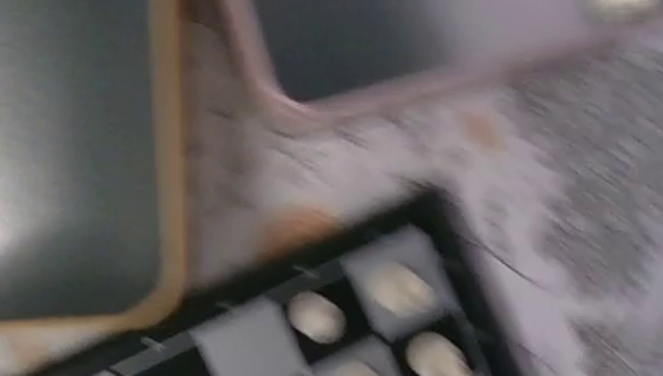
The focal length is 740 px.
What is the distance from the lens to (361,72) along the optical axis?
12.14 inches

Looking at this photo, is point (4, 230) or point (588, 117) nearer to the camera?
point (4, 230)

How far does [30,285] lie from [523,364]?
202mm

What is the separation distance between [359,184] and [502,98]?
0.238 feet

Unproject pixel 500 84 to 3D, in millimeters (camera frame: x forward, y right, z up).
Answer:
(317, 73, 44)

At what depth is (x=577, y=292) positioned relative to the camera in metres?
0.314

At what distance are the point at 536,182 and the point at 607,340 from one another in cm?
7.6

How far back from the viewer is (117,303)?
286 millimetres

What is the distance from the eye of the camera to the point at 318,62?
0.307 m

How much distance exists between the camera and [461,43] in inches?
12.39

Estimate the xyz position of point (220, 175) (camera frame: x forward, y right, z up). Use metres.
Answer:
(0.298, -0.044, 0.004)

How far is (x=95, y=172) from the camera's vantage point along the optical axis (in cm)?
29.0

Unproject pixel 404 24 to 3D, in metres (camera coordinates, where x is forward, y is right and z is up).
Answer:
(0.313, 0.031, 0.067)

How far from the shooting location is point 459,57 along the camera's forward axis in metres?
0.314

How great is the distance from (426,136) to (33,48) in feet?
0.521

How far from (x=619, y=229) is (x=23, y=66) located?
254 mm

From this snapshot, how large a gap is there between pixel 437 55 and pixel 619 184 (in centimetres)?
9.8

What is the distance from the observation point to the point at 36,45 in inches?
11.49

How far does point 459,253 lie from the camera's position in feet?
0.956

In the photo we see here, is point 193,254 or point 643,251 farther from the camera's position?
point 643,251

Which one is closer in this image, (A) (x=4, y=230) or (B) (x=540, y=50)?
(A) (x=4, y=230)
